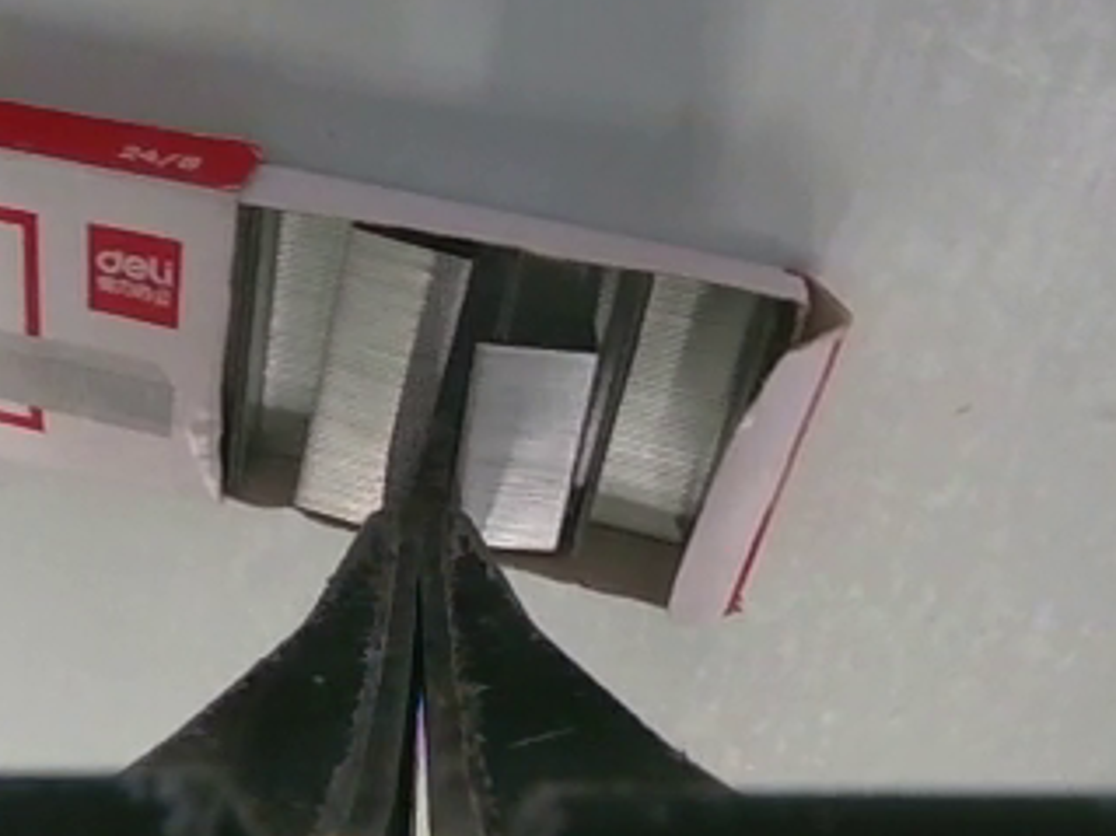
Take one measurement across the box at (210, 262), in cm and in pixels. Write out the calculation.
Actual size ≈ 4.0 cm
Opposite edges: (159, 488), (239, 140)
Size in pixels = √((239 - 159)² + (488 - 140)²) = 357 px
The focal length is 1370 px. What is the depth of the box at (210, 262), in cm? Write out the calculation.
Depth = focal length · actual size / size in pixels = 1370 · 4.0 / 357 = 15.4 cm
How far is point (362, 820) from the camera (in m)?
0.069
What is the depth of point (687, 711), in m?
0.170
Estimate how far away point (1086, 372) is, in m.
0.135
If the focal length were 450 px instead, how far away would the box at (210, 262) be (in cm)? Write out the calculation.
Depth = focal length · actual size / size in pixels = 450 · 4.0 / 357 = 5.0 cm
